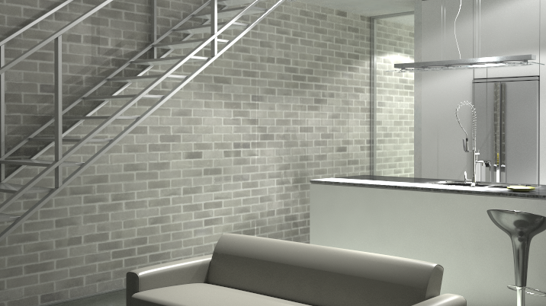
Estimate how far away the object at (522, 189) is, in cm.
540.4
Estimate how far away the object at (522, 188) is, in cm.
540.4
